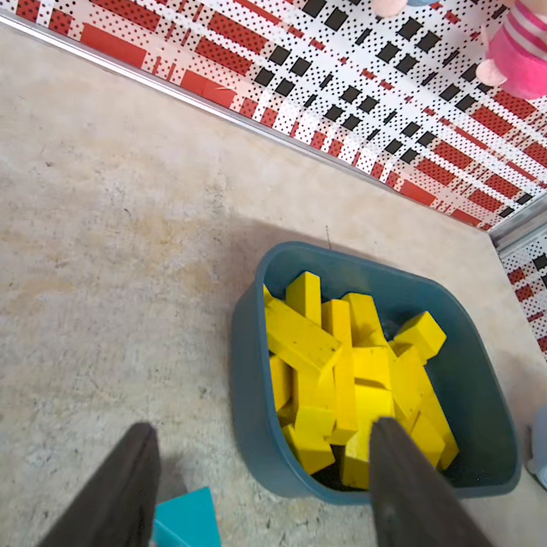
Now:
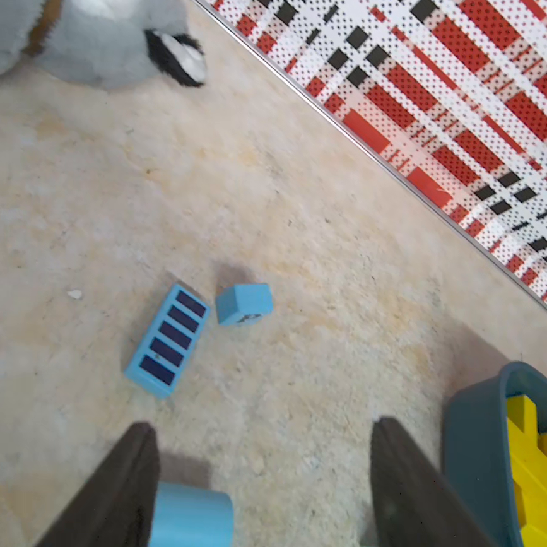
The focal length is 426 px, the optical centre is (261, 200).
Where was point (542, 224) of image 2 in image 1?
[327, 92]
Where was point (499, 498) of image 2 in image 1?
[259, 397]
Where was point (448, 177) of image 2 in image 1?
[223, 72]
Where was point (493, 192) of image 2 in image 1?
[271, 74]
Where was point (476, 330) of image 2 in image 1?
[271, 222]
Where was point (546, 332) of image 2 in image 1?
[356, 196]
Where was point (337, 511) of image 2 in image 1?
hidden
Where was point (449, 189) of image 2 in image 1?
[230, 84]
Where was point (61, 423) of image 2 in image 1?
out of view
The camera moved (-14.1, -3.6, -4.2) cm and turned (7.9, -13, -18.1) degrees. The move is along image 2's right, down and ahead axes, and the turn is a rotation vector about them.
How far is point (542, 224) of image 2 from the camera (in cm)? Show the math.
In image 1: (327, 92)
Lens distortion: small, but non-square pixels can throw off triangulation
Depth ≈ 56.5 cm
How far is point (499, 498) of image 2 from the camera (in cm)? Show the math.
In image 1: (259, 397)
Lens distortion: small, but non-square pixels can throw off triangulation
Depth ≈ 27.9 cm
